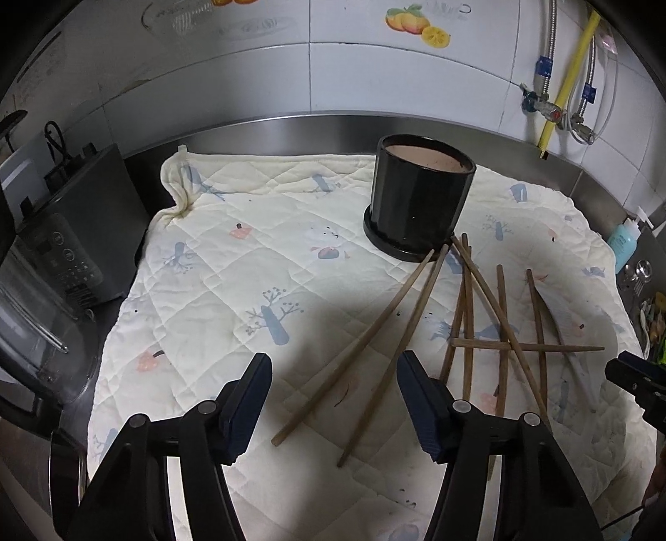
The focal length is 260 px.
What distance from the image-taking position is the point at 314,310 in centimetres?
23.0

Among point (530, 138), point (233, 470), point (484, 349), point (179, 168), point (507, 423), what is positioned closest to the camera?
point (507, 423)

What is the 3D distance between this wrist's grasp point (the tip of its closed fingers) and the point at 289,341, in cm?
8.8

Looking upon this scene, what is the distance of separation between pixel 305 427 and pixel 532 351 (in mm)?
227

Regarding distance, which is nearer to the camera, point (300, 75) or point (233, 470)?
point (233, 470)

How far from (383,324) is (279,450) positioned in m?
0.136

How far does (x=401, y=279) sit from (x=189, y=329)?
21.4 centimetres

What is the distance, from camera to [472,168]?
0.681 feet

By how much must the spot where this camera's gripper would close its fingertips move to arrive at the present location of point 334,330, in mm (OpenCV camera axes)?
(0, 0, 88)

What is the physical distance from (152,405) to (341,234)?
26.8 centimetres

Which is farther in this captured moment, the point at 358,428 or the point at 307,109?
the point at 307,109

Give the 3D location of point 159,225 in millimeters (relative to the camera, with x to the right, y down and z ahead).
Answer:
(-250, -91, 298)

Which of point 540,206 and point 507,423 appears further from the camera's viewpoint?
point 540,206

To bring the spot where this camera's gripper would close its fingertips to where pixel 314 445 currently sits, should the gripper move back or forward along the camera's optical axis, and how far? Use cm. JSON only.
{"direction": "forward", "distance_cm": 2.8}

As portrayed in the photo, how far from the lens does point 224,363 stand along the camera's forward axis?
0.195 metres

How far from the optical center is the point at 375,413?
0.572 ft

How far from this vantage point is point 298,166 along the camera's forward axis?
32.8cm

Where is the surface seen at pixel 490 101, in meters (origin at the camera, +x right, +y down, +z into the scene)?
(0.261, -0.313, 0.280)

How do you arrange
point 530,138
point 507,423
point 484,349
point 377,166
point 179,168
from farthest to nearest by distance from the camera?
1. point 530,138
2. point 179,168
3. point 377,166
4. point 484,349
5. point 507,423

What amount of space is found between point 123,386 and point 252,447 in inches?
5.62

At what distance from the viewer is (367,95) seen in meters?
0.285

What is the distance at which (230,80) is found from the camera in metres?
0.237

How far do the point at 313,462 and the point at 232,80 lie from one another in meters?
0.429

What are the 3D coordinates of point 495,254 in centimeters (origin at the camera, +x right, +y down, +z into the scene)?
(20.9, -4.5, 28.3)

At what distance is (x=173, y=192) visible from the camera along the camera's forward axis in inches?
11.00

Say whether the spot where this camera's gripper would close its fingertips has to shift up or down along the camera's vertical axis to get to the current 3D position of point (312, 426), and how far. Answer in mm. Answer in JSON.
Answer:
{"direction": "down", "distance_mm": 65}

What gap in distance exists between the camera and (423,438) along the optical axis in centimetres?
7.5
